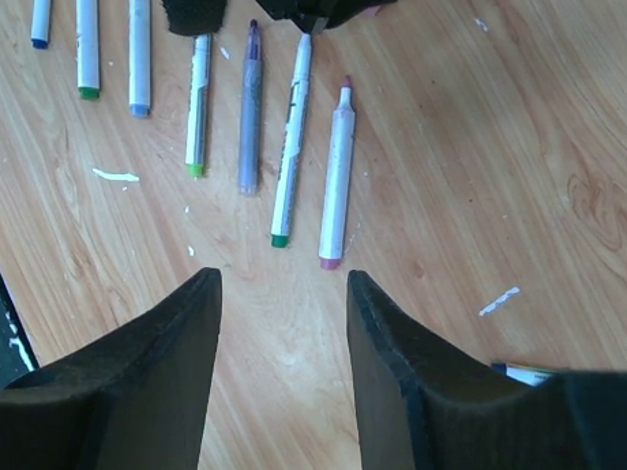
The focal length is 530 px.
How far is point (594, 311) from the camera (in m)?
0.289
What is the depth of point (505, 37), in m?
0.294
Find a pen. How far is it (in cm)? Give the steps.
Position in the image: (250, 116)
Endpoints: (247, 194), (254, 21)
Apparent size = sqrt((254 - 247)^2 + (194 - 21)^2) = 173 px
Actual size: about 10.4 cm
Distance = focal length * actual size / apparent size = 530 * 10.4 / 173 = 31.9 cm
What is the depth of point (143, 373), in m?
0.080
